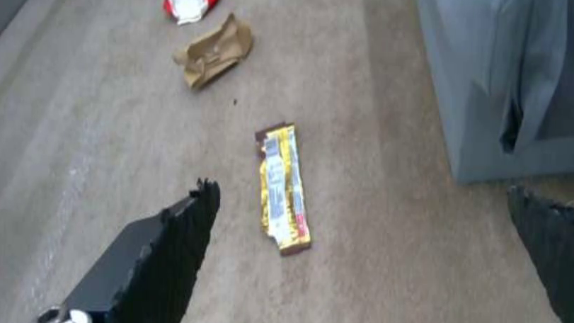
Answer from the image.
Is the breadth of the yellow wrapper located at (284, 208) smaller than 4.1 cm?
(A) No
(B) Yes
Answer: A
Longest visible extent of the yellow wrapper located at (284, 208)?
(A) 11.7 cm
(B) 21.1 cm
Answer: B
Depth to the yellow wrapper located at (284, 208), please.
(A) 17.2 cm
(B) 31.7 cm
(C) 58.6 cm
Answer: C
